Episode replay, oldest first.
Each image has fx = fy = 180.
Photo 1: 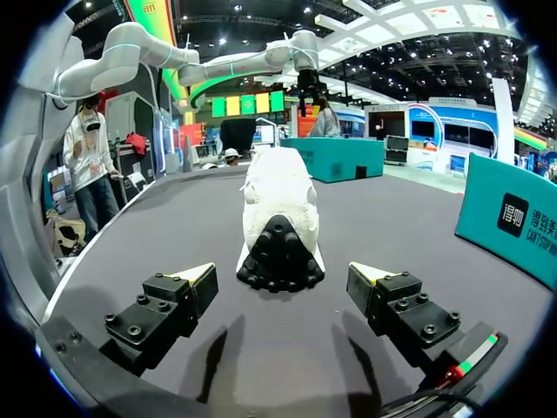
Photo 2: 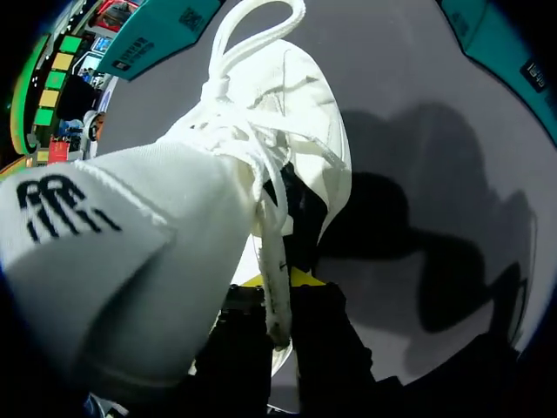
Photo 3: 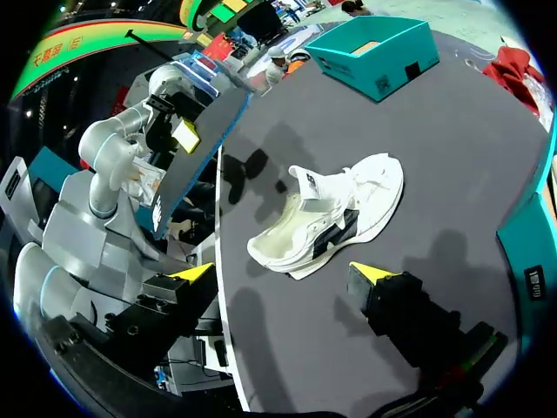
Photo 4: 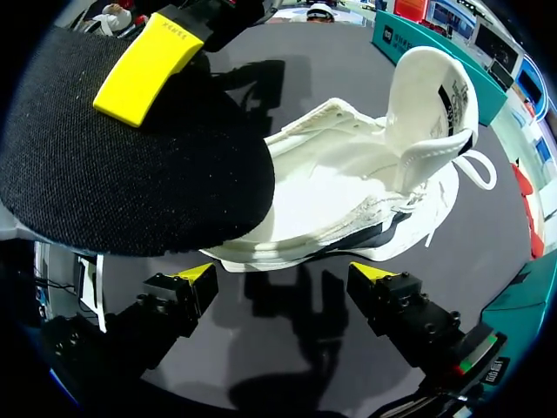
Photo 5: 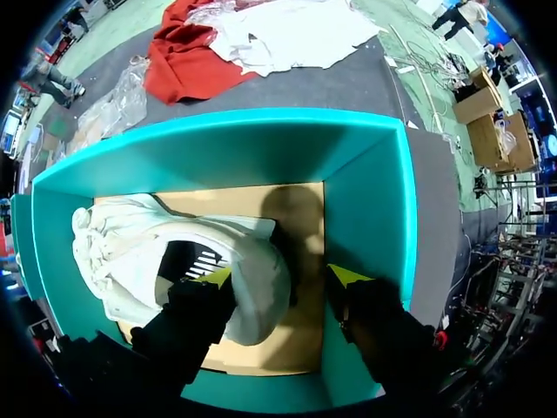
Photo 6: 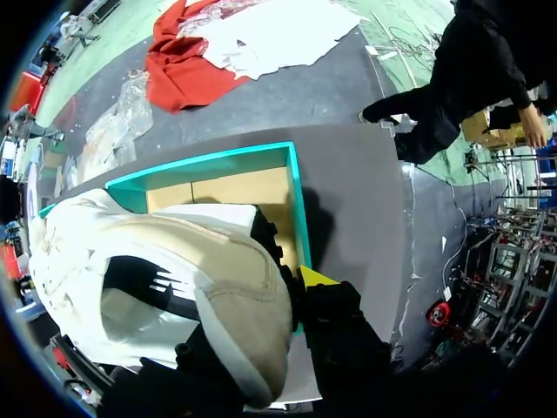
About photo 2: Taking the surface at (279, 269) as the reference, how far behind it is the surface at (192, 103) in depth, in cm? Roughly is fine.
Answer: 12 centimetres
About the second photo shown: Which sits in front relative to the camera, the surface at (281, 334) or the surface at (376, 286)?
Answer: The surface at (281, 334)
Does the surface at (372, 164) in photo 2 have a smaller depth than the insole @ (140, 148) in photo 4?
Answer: Nope
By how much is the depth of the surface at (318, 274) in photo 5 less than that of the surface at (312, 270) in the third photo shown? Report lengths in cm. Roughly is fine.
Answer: 13 centimetres
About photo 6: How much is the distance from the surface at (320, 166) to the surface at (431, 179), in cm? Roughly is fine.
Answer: 144 centimetres
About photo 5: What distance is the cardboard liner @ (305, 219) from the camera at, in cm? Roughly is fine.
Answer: 19 centimetres
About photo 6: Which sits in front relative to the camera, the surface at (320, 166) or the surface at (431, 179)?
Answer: The surface at (320, 166)
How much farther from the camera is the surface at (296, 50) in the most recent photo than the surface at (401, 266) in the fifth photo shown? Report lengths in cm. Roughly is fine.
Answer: 102 centimetres
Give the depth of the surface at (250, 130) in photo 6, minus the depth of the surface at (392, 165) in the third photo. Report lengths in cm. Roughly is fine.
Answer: 90 centimetres
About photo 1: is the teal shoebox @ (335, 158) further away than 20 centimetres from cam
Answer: Yep
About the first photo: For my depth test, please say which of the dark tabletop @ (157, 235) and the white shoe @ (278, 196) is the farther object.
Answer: The dark tabletop
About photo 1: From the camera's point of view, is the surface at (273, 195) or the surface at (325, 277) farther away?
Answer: The surface at (325, 277)
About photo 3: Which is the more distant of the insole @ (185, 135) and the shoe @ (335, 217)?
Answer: The shoe
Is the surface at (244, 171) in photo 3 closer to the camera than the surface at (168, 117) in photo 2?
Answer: Nope
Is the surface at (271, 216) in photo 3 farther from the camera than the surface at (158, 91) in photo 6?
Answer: Nope
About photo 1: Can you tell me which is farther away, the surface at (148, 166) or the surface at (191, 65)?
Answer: The surface at (148, 166)
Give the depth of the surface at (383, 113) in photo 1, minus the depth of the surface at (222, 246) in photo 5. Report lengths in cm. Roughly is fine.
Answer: 635 centimetres
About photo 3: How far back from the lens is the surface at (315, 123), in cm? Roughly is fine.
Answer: 50 centimetres
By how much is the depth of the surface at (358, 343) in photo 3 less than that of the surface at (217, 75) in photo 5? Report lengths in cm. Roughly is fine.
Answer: 76 centimetres
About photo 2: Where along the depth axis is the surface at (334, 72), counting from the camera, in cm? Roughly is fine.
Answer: 14 centimetres
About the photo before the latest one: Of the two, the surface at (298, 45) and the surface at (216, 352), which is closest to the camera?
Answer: The surface at (216, 352)
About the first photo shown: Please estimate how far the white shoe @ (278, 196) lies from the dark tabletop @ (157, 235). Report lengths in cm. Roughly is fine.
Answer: 25 centimetres
